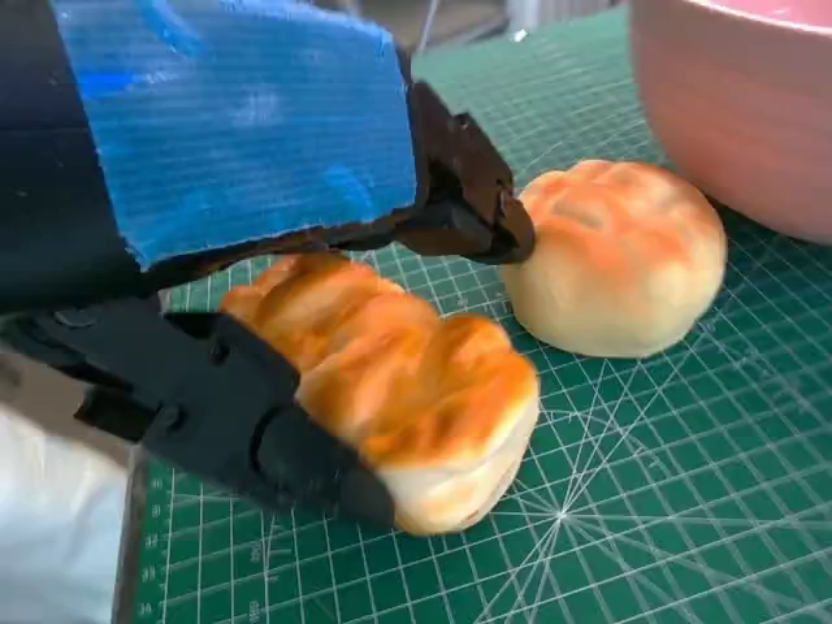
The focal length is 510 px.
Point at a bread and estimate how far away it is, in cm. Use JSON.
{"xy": [619, 278], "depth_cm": 15.7}
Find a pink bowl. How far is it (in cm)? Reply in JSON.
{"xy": [732, 72], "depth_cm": 14.6}
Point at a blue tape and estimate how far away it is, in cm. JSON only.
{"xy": [307, 130], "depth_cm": 6.8}
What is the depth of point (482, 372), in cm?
12.8
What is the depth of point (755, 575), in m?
0.130
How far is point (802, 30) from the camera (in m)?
0.126
